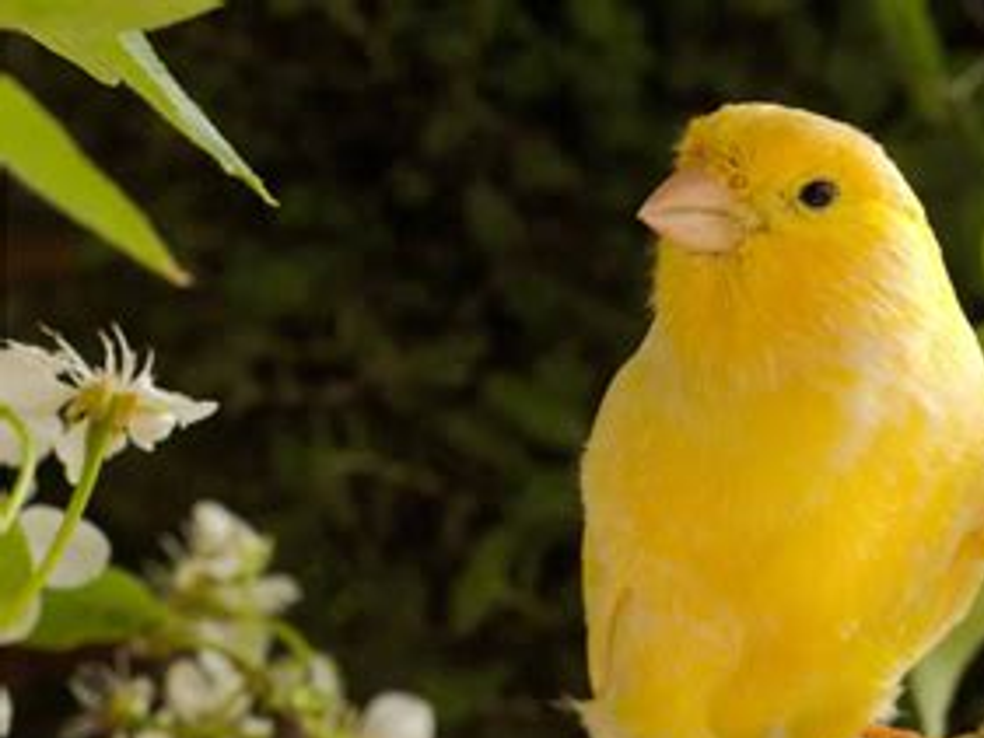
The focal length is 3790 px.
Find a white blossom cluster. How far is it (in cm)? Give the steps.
Location: (236, 680)
Endpoints: (85, 669), (432, 736)
Size in the image = sqrt((432 - 85)**2 + (736 - 669)**2) = 353 px
Actual size ~ 5.2 cm
Distance = focal length * actual size / size in the image = 3790 * 5.2 / 353 = 55.8 cm
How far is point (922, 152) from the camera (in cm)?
62.9
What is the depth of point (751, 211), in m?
0.412
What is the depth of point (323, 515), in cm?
66.0
